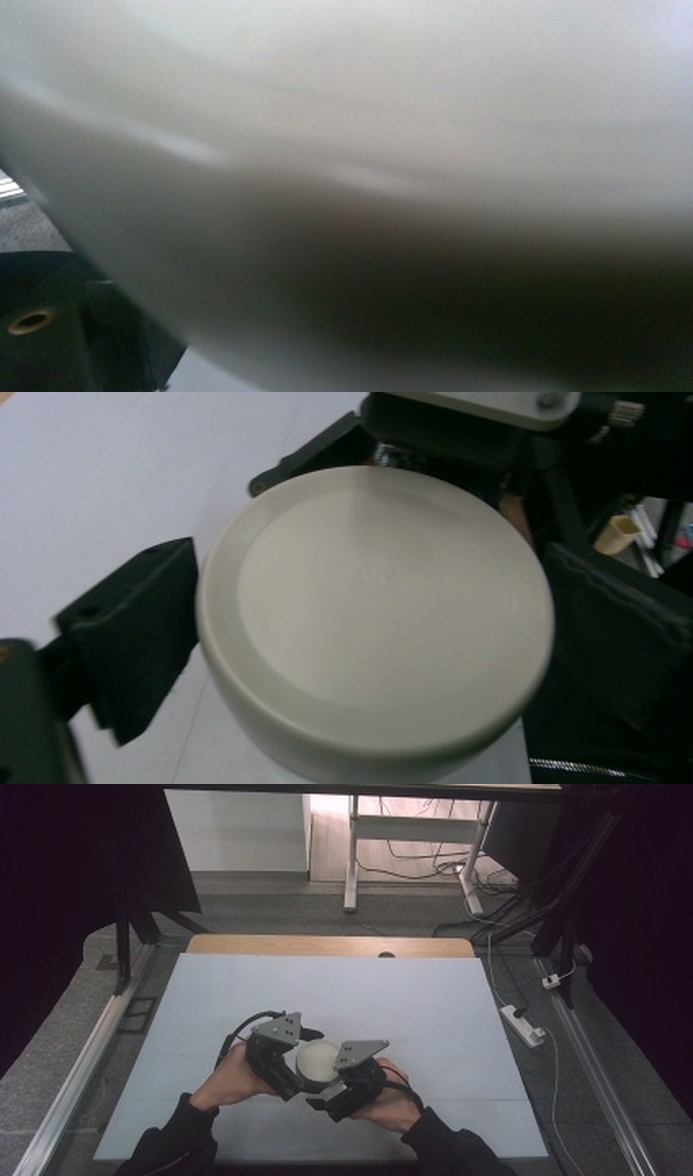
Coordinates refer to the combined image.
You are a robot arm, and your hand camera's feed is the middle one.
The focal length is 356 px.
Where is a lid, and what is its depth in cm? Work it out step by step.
Pixel: (371, 595)
Edges: (198, 625), (553, 625)
Size in pixels = 553 - 198 = 355 px
Real size ≈ 7.2 cm
Depth = focal length * real size / size in pixels = 356 * 7.2 / 355 = 7.2 cm
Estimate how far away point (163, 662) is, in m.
0.074
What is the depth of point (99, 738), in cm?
20.3
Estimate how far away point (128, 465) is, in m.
0.332
